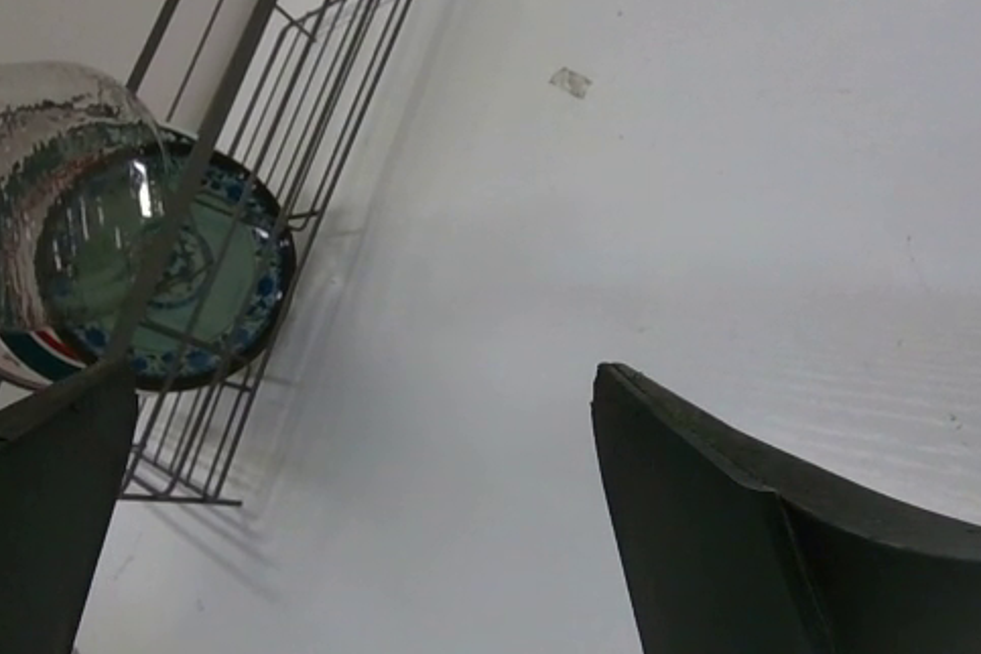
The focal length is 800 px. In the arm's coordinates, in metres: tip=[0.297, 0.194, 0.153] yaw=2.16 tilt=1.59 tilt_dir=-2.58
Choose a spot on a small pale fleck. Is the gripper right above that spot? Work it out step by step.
Small pale fleck: at (573, 84)
Going straight down, the gripper lands at: (759, 566)
Offset right in the image: about -0.012 m
Offset up in the image: about 0.228 m
Image right, in the arm's axes = (cos(yaw), sin(yaw)) = (cos(2.16), sin(2.16)) = (-0.556, 0.831)
Image up, in the arm's axes = (-sin(yaw), cos(yaw)) = (-0.831, -0.556)
Move = offset right * image right + offset up * image up = -0.012 * (-0.556, 0.831) + 0.228 * (-0.831, -0.556) = (-0.183, -0.137) m
New position = tip + move = (0.297, 0.194) + (-0.183, -0.137) = (0.114, 0.057) m
Length of the move = sqrt((-0.183)^2 + (-0.137)^2) = 0.229 m
Lined up (within 0.02 m)? 0.229 >= 0.02, so no
